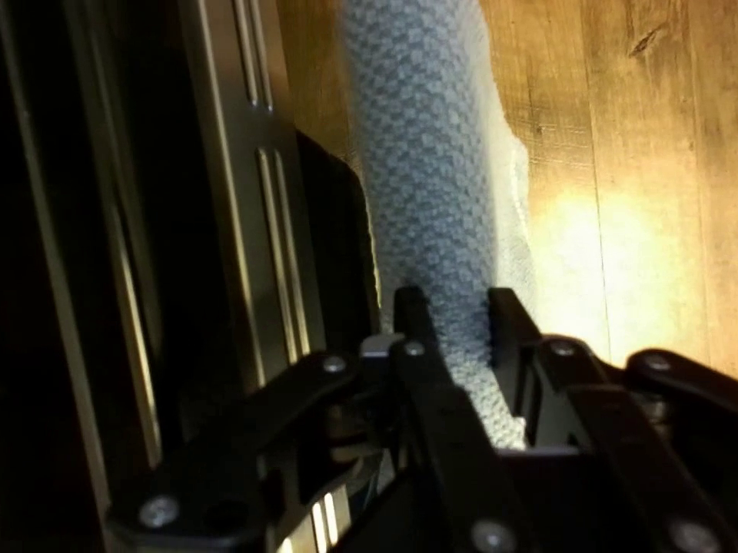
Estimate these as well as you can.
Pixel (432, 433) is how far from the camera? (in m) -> The image puts pixel (432, 433) at a depth of 0.092 m.
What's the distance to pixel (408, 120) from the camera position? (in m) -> Looking through the camera, pixel (408, 120) is about 0.166 m away.
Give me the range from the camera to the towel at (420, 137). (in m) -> The camera is separated from the towel at (420, 137) by 0.166 m.
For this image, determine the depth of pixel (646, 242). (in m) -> The camera's distance to pixel (646, 242) comes out to 0.979 m.
